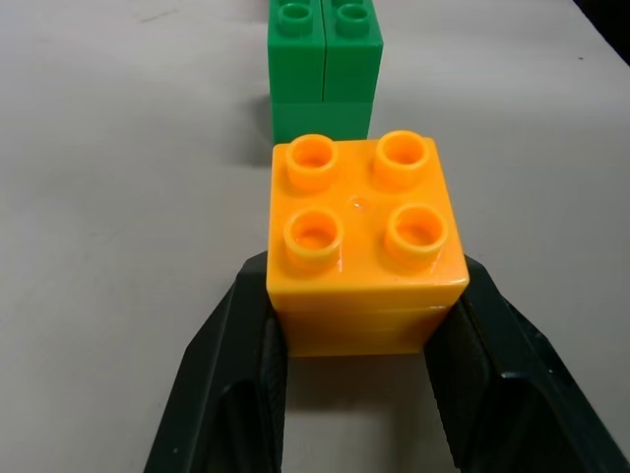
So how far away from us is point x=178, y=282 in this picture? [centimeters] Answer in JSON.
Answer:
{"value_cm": 9.9}
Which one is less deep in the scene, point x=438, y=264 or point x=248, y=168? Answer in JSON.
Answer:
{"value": "point x=438, y=264"}
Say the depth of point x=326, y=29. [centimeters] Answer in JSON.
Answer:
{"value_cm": 10.4}
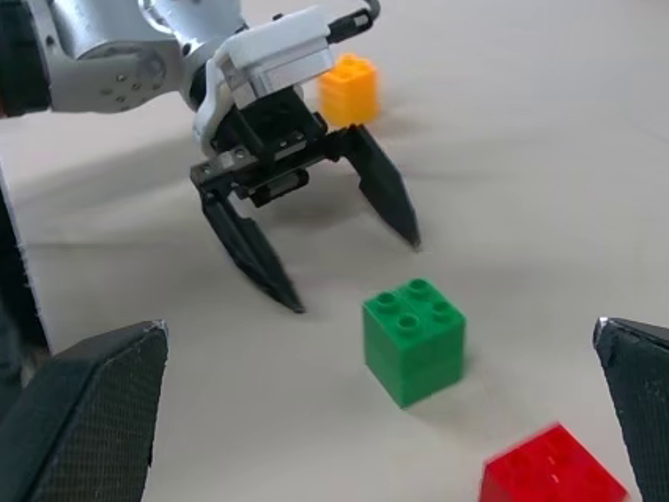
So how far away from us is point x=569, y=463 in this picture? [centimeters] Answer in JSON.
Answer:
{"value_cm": 18.2}
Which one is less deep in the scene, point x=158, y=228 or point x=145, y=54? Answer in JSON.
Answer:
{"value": "point x=145, y=54"}
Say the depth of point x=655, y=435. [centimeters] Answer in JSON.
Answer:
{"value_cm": 8.4}
